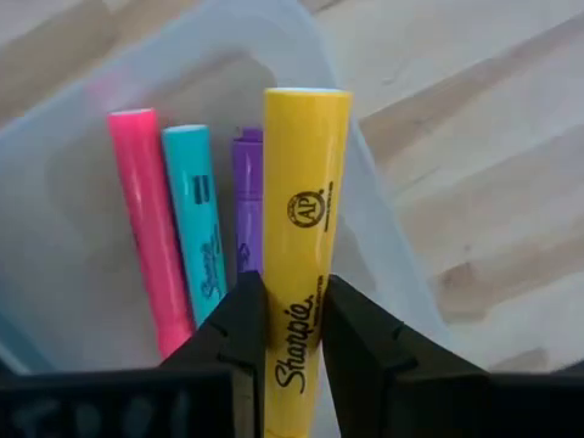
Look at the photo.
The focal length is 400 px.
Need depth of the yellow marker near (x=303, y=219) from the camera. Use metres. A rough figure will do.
0.09 metres
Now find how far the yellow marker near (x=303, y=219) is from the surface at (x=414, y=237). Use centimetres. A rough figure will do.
13 centimetres
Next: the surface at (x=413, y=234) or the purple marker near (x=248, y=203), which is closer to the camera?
The purple marker near (x=248, y=203)
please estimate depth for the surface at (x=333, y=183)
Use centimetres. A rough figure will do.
9 centimetres
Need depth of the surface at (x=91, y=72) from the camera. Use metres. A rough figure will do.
0.15 metres
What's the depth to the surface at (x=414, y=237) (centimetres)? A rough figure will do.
20 centimetres
